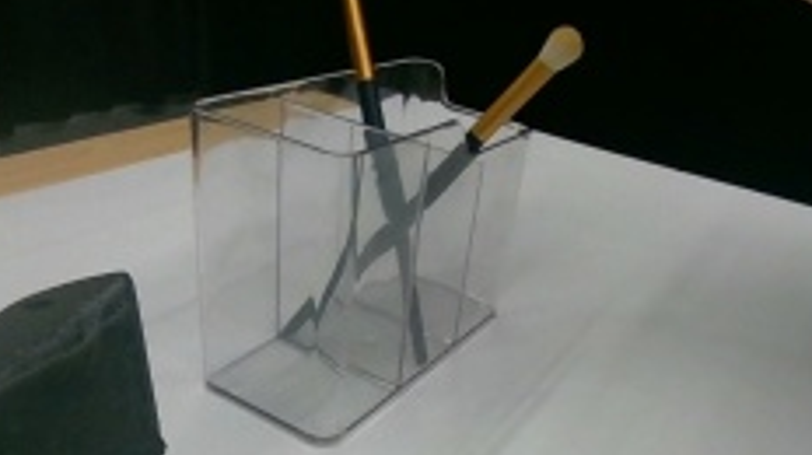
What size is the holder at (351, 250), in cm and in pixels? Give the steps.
True size ≈ 12.6 cm
Edges: (355, 77), (374, 406)
Size in pixels = √((374 − 355)² + (406 − 77)²) = 330 px
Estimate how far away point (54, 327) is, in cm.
6.7
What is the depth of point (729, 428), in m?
0.296
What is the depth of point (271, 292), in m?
0.242
